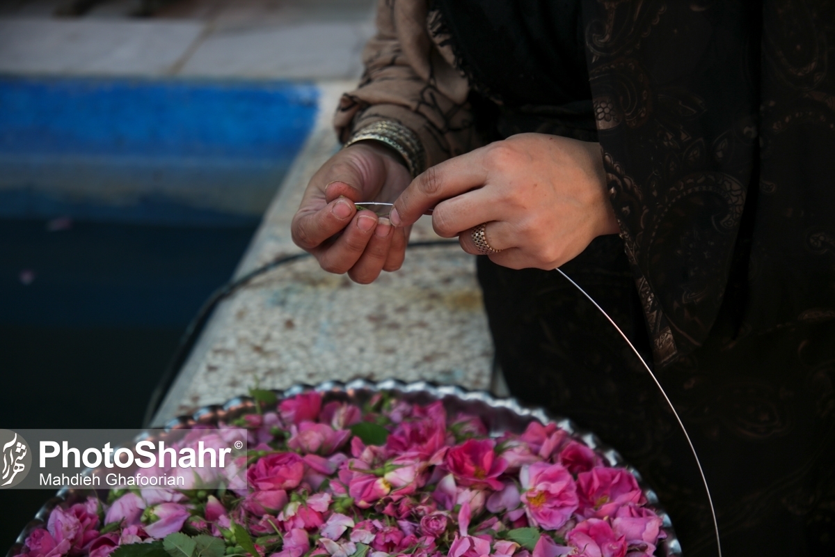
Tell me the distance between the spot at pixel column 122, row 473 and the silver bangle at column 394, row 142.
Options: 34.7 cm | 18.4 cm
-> 34.7 cm
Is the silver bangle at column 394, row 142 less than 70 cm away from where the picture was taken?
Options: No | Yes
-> No
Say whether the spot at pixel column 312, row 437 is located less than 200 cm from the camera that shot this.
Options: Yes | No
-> Yes
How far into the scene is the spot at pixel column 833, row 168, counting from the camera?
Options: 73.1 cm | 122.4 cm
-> 73.1 cm
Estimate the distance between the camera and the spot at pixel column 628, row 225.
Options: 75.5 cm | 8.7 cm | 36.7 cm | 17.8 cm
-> 75.5 cm
